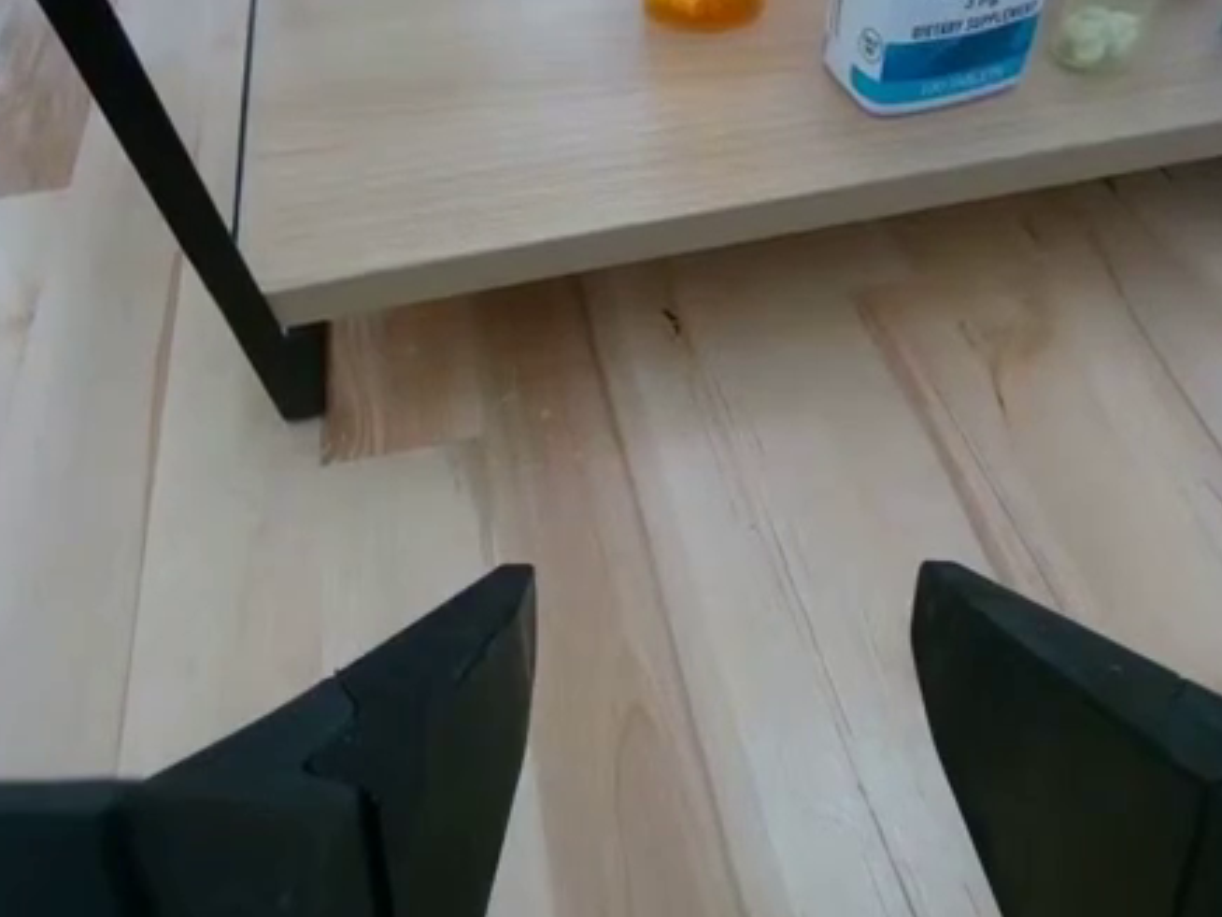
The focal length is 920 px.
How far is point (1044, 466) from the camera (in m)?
0.233
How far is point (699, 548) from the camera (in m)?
0.223
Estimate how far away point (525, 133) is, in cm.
25.0
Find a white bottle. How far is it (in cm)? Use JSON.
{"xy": [934, 9], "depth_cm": 21.9}
